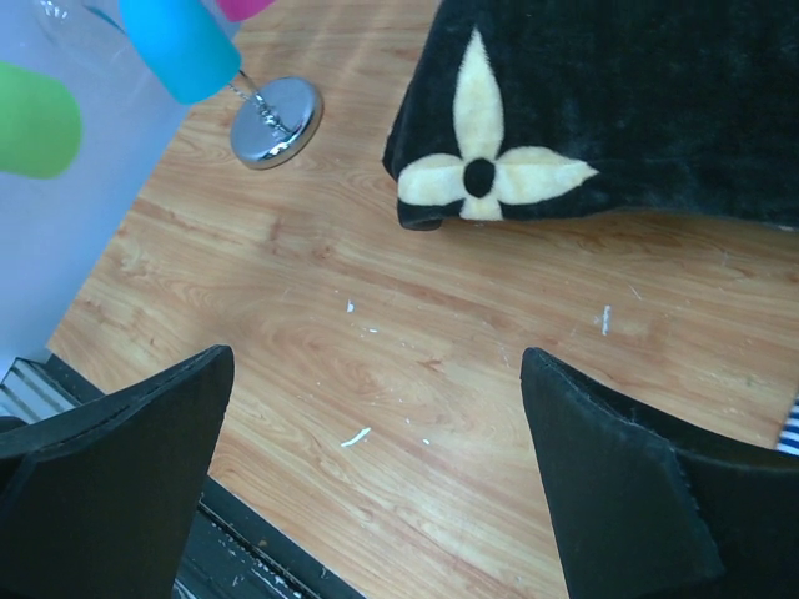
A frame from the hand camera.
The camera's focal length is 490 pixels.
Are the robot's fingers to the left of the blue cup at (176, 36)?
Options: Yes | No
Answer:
No
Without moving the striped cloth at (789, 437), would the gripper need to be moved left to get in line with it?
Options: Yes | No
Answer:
No
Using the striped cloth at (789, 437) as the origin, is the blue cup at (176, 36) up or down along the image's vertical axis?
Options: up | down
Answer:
up
